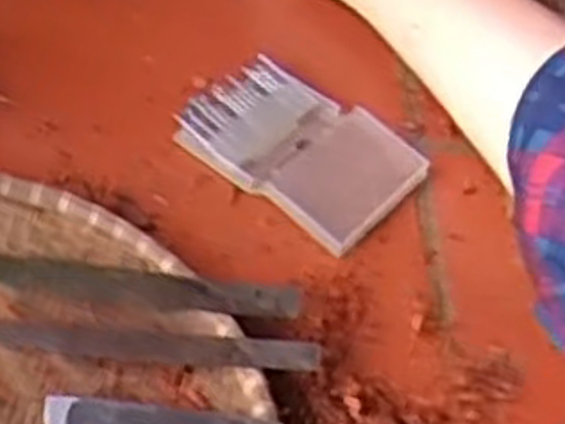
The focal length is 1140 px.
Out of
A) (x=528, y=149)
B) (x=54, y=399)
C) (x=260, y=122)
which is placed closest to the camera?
(x=54, y=399)

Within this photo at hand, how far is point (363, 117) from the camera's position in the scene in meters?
0.740

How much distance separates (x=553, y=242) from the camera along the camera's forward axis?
0.596 meters

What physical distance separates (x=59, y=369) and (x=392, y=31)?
0.332 metres

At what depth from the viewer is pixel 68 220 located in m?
0.640

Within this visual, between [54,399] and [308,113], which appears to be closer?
[54,399]

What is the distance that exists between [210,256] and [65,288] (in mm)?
90

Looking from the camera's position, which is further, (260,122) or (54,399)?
(260,122)

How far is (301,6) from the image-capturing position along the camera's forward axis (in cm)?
82.3

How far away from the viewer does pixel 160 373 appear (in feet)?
1.936

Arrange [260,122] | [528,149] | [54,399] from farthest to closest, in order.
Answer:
[260,122]
[528,149]
[54,399]

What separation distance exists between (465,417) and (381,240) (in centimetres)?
12.1

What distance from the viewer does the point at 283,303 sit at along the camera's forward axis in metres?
0.609

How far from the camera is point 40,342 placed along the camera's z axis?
1.941 ft

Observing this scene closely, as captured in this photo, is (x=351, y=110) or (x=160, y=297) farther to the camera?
(x=351, y=110)

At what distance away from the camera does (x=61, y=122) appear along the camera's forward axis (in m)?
0.705

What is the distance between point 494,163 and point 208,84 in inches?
7.31

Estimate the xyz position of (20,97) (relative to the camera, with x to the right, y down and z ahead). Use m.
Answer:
(-0.168, -0.073, 0.717)

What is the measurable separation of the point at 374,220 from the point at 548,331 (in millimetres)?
120

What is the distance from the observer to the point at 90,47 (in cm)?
75.3

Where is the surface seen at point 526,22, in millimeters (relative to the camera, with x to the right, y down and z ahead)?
(147, -115, 710)

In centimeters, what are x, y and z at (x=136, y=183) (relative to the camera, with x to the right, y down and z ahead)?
(-8.8, -1.7, 68.4)

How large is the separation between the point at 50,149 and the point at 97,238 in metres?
0.083
